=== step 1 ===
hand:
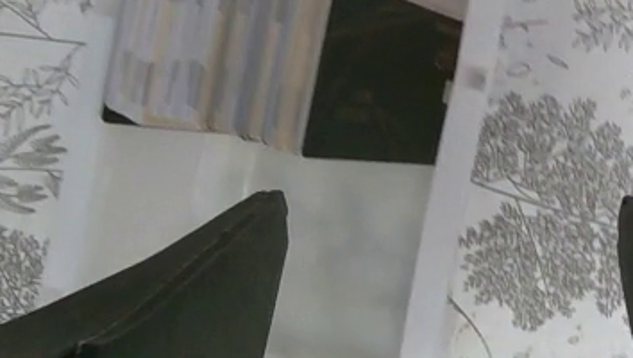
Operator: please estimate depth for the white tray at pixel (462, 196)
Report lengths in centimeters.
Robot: About 22.0 centimetres from the camera.
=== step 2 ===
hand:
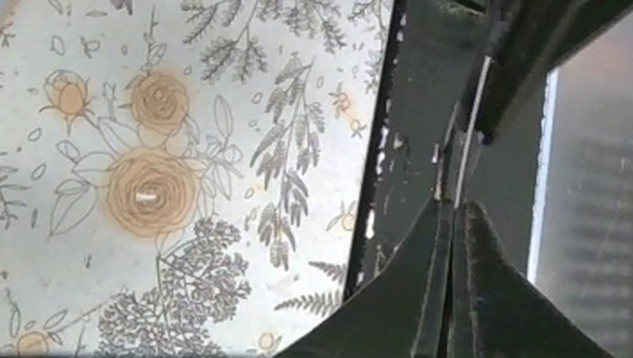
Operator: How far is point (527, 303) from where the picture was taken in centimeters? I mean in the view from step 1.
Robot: Its depth is about 29.1 centimetres.
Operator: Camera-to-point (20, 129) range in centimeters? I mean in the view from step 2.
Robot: It's roughly 34.4 centimetres from the lens.
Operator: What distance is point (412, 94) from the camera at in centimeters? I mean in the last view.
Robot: That's 43.8 centimetres.
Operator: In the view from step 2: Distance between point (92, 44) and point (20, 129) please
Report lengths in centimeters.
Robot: Looks like 4.8 centimetres.
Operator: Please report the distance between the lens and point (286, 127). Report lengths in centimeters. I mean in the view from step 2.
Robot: 40.2 centimetres or so.
